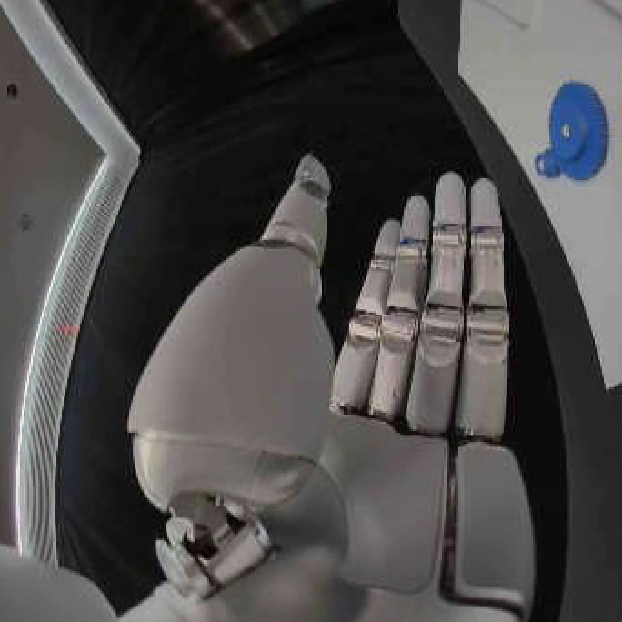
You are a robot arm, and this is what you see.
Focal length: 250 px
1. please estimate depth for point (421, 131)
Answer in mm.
That's 791 millimeters.
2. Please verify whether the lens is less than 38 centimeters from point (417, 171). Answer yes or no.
no
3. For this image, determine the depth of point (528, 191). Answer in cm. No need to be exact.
Looks like 18 centimeters.
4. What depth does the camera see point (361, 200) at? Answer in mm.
That's 788 millimeters.
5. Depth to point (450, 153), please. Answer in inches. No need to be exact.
Somewhere near 29 inches.
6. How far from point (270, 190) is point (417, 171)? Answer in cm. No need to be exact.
approx 56 centimeters
